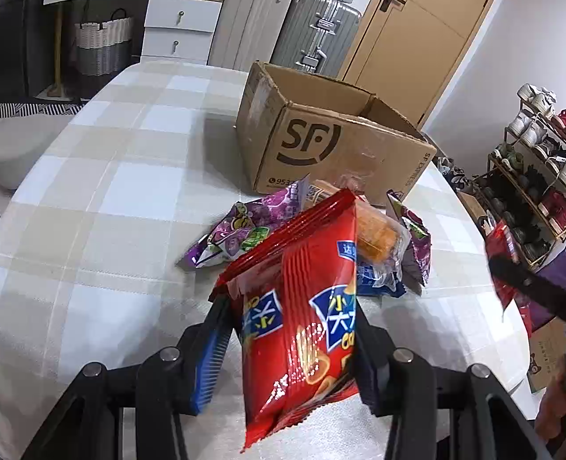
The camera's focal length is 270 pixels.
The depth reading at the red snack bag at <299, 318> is 3.4 inches.
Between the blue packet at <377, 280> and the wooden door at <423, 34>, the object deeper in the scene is the wooden door.
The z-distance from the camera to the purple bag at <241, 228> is 7.8 inches.
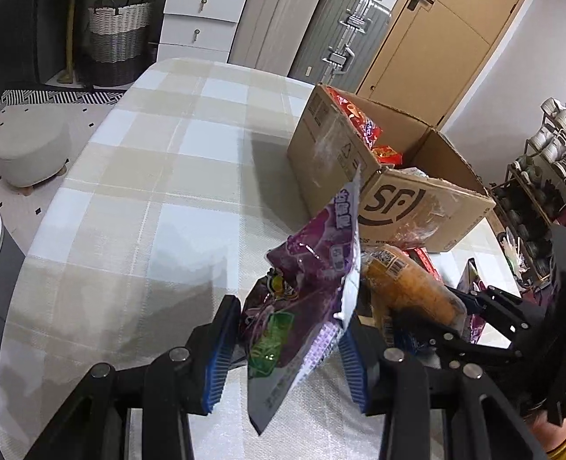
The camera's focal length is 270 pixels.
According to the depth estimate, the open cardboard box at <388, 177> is 7.4 inches from the camera.
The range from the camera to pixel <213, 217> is 9.6 inches.
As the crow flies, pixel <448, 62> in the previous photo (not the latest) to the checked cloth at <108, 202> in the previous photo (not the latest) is 96.4 inches.
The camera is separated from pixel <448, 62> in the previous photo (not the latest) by 63.1 inches.
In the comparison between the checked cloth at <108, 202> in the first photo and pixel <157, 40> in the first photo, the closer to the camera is the checked cloth at <108, 202> in the first photo.
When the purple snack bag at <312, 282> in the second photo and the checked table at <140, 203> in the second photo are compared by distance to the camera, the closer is the purple snack bag.
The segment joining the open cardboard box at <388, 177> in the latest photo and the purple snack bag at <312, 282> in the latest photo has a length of 4.9 inches.
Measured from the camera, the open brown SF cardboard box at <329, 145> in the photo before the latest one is 9.7 inches away.
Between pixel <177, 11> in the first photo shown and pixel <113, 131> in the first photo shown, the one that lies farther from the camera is pixel <177, 11> in the first photo shown.
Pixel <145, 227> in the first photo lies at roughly 8.4 inches from the camera.
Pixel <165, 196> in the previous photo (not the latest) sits 9.6 inches from the camera.
